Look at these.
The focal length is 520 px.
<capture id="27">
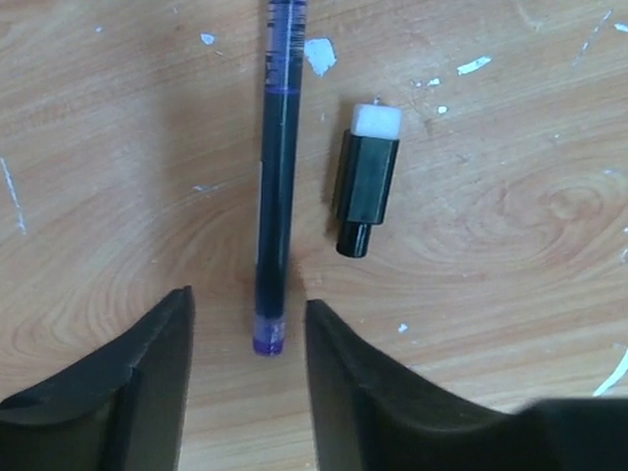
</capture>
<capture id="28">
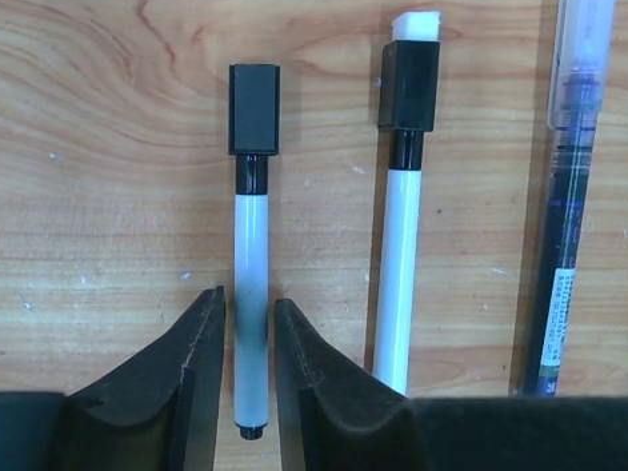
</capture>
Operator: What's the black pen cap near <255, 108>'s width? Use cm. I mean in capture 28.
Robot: It's about 1.3 centimeters across.
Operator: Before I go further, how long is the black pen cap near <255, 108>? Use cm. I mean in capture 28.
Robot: Somewhere around 2.2 centimeters.
